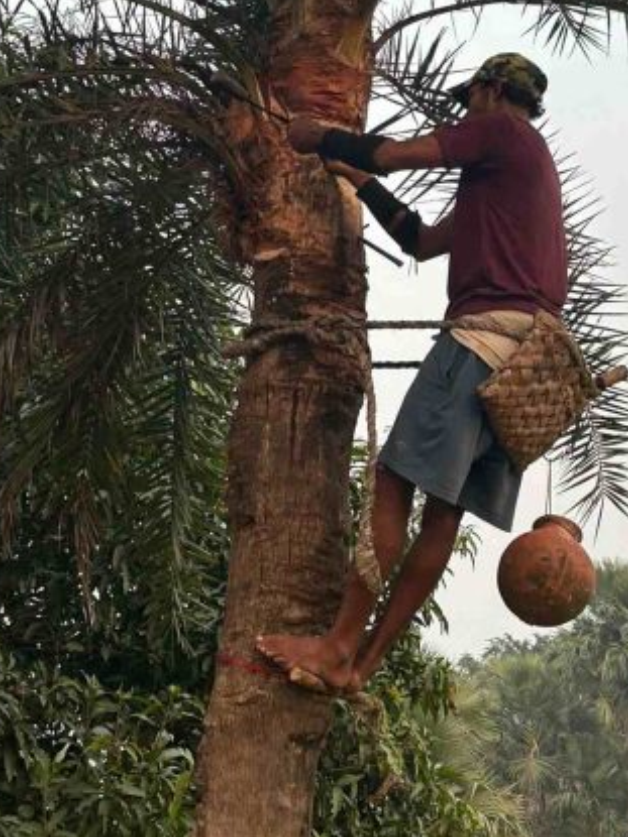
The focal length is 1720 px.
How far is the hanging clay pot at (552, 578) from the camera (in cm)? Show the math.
Edge pixels: (548, 514), (547, 628)
Actual span ≈ 33.3 cm
Span in pixels = √((548 - 547)² + (628 - 514)²) = 114 px
Distance from the camera = focal length × actual span / span in pixels = 1720 × 33.3 / 114 = 502.4 cm
